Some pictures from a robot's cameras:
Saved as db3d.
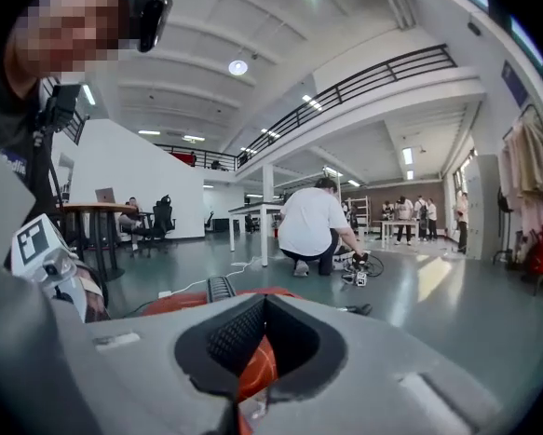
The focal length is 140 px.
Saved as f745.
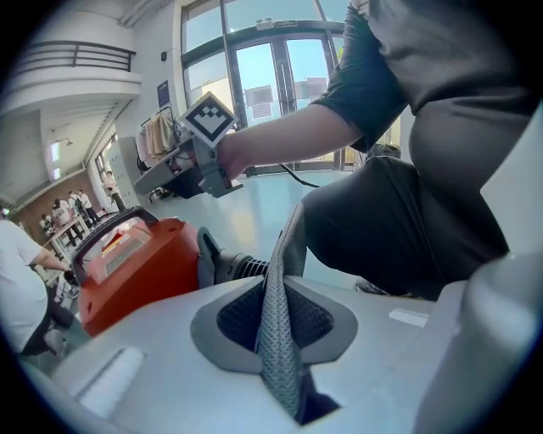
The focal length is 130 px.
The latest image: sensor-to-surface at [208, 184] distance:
0.7 feet
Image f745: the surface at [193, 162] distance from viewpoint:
0.6 feet
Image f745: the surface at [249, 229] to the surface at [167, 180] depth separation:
2.5 feet
